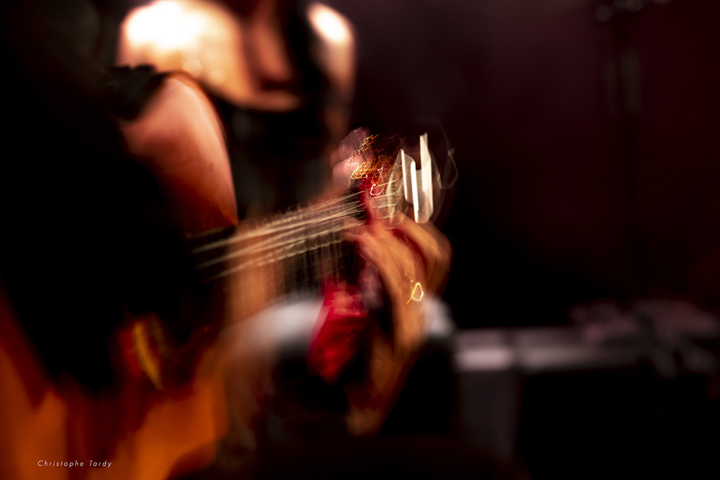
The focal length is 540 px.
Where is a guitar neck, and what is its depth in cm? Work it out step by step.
Location: (285, 247)
Edge pixels: (196, 265), (363, 221)
Apparent size = √((363 - 196)² + (265 - 221)²) = 173 px
Real size ≈ 27.8 cm
Distance from the camera = focal length · real size / apparent size = 540 · 27.8 / 173 = 86.8 cm
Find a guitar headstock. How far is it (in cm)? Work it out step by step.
Location: (400, 173)
Edge pixels: (349, 155), (443, 191)
Apparent size = √((443 - 349)² + (191 - 155)²) = 101 px
Real size ≈ 15.7 cm
Distance from the camera = focal length · real size / apparent size = 540 · 15.7 / 101 = 83.9 cm
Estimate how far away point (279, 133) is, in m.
0.877
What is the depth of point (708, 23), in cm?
81.1
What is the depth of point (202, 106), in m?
0.884
